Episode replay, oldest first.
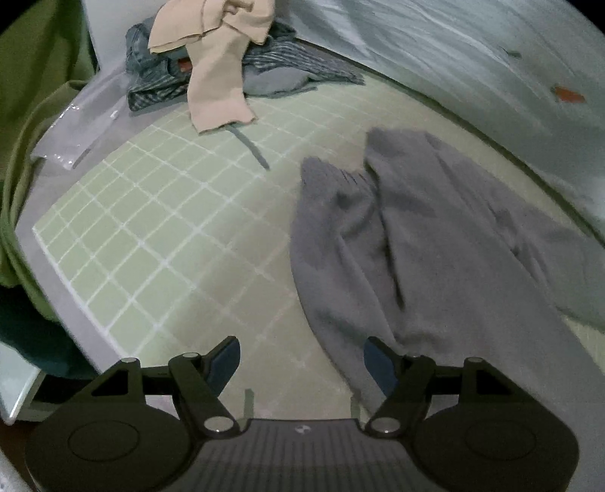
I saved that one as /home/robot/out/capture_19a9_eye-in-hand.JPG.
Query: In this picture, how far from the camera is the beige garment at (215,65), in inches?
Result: approx. 12.4 in
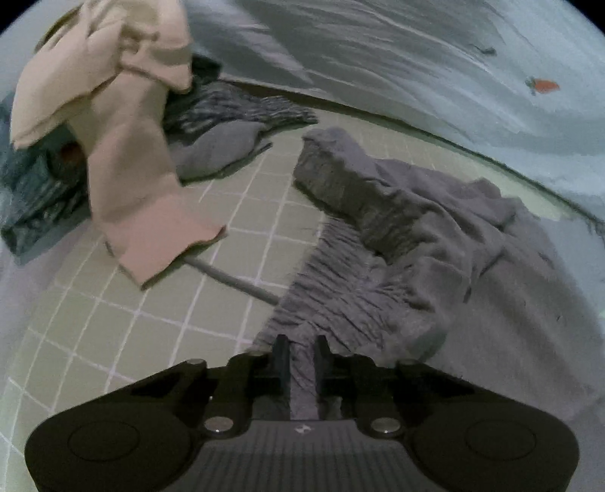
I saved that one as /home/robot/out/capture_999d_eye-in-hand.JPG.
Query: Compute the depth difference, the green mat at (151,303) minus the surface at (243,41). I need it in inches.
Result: approx. -6.6 in
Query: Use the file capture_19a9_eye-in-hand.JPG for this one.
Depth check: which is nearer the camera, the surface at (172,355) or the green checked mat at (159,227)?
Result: the surface at (172,355)
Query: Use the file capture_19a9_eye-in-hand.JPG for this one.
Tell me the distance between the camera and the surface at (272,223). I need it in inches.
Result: approx. 10.7 in
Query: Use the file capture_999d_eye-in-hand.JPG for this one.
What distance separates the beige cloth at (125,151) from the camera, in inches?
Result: approx. 7.1 in
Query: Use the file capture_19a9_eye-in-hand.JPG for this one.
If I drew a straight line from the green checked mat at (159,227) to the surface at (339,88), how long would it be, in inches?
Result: approx. 16.0 in
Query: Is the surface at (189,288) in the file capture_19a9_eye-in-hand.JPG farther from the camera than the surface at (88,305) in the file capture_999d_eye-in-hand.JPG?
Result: yep
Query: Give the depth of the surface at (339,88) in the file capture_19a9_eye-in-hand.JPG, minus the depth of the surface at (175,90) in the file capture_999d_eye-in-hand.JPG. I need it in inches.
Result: 9.2 in
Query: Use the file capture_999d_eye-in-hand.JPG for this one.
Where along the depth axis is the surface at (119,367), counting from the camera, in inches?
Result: approx. 5.6 in
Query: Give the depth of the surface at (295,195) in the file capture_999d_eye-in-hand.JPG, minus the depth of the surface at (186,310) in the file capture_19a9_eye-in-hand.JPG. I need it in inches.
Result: 1.6 in
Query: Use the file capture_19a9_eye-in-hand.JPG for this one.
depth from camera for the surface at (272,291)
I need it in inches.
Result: approx. 9.5 in
